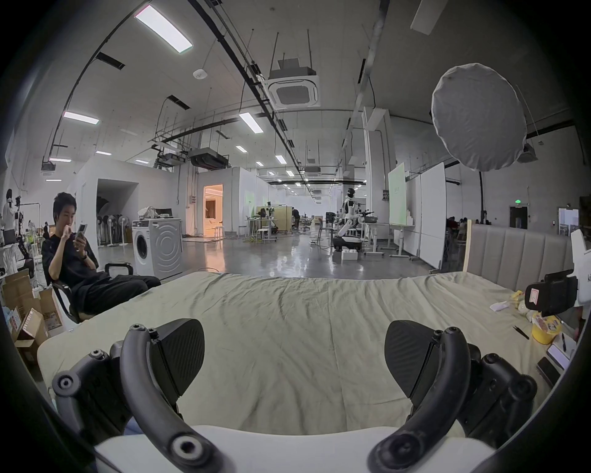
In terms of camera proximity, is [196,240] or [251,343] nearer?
[251,343]

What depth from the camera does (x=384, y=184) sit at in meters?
5.389

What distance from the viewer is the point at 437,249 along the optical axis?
2.290m

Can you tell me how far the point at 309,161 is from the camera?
26.050 feet

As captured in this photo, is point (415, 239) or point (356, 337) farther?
point (415, 239)

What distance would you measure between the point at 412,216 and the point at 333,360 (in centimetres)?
403.4

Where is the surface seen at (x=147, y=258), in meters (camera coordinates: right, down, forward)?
(-1.963, 0.277, 1.765)

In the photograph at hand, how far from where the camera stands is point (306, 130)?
643.2 cm

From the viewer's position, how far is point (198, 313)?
564 millimetres

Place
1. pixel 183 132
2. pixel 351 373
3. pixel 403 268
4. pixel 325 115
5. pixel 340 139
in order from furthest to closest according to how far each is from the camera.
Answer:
1. pixel 340 139
2. pixel 325 115
3. pixel 183 132
4. pixel 403 268
5. pixel 351 373

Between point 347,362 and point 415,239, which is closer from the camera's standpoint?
point 347,362

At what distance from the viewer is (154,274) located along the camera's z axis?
5.798ft

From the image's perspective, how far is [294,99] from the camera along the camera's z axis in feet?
9.324

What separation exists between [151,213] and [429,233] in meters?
4.474

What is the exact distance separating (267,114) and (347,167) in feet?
14.590

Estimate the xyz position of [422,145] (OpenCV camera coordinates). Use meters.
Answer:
(5.608, -4.070, 5.708)

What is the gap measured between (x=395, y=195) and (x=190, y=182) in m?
7.648

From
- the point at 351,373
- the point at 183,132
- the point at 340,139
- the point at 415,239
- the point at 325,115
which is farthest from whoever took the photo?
the point at 340,139

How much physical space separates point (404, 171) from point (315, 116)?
174.13 inches

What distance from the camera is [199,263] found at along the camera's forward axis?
3350mm

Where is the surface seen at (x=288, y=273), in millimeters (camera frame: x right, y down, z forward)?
(-113, 588, 2821)

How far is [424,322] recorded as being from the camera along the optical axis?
1.535ft

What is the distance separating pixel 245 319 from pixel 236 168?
23.993 ft
